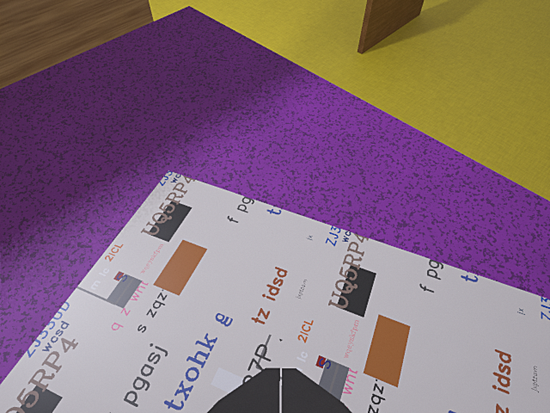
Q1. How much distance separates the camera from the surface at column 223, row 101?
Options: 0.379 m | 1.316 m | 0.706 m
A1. 0.379 m

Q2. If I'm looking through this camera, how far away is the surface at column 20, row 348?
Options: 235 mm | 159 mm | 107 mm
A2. 235 mm

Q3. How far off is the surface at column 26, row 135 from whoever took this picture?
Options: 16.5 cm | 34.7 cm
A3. 34.7 cm

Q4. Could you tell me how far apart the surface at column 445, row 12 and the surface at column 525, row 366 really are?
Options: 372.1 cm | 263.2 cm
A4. 263.2 cm

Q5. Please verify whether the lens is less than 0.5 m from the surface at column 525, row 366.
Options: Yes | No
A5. Yes

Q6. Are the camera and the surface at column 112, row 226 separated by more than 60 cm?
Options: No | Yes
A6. No

